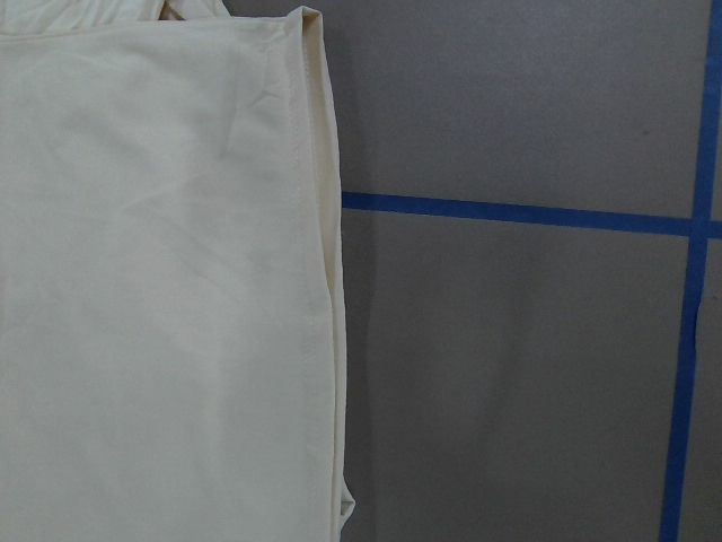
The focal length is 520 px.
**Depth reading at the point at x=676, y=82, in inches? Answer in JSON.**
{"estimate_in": 11.6}

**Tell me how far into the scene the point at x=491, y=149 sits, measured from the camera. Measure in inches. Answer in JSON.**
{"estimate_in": 12.0}

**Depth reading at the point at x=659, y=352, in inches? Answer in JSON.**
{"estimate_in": 11.5}

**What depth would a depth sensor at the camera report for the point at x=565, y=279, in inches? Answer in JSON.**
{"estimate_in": 11.7}

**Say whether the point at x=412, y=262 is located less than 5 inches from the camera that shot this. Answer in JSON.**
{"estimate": false}

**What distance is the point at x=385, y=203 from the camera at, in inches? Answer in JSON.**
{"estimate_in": 12.3}

